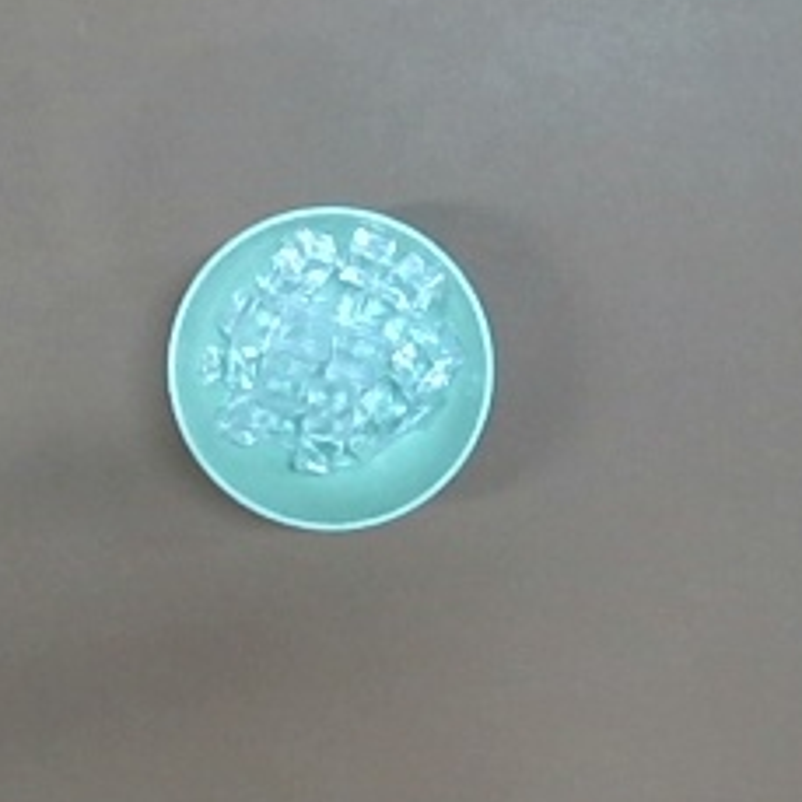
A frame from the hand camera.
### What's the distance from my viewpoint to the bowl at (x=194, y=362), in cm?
58.2 cm

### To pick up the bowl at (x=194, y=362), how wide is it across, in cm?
13.9 cm

